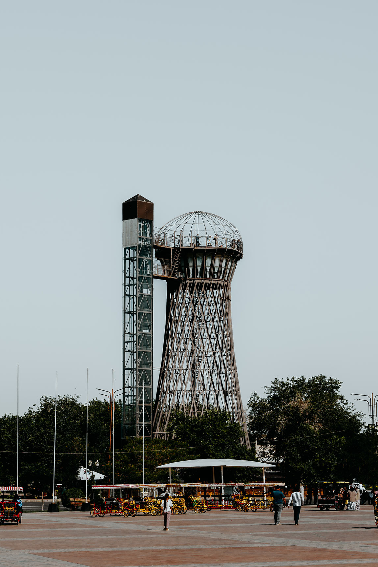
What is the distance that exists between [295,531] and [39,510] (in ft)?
105

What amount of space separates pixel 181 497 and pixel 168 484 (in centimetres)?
322

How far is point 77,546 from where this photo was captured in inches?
971

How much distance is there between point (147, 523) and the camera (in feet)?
127

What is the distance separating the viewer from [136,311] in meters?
79.6

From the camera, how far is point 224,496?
54.3 meters

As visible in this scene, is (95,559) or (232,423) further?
(232,423)

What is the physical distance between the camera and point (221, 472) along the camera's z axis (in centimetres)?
5418

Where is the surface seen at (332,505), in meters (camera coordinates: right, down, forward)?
(9.31, 14.42, 51.54)

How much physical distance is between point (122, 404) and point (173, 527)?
149 ft

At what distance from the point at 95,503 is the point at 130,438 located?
91.3 ft

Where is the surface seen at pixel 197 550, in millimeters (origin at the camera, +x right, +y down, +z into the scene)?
(234, 7771, 23101)

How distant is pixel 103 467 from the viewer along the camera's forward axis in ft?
236

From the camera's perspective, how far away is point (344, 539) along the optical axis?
2681 centimetres

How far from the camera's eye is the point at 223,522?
3803 centimetres

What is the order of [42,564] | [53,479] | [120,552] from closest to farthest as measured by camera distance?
[42,564] < [120,552] < [53,479]

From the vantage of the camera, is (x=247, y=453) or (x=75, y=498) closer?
(x=75, y=498)

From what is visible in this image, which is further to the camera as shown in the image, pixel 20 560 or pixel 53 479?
pixel 53 479

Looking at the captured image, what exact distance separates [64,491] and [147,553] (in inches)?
1722

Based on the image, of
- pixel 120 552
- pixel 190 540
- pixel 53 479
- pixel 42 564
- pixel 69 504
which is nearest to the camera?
pixel 42 564

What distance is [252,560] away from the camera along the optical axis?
20.0m

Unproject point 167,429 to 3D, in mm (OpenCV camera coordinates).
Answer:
(-2067, 14224, 77680)

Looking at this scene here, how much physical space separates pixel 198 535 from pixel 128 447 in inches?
1704
